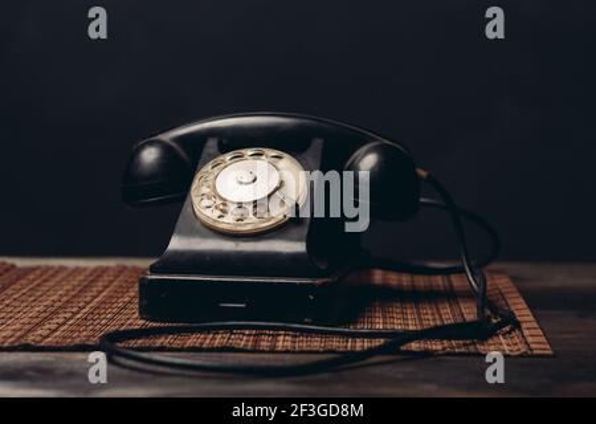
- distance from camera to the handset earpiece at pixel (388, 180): 1165 millimetres
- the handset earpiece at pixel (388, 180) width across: 61 millimetres
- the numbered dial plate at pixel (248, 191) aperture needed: 82 millimetres
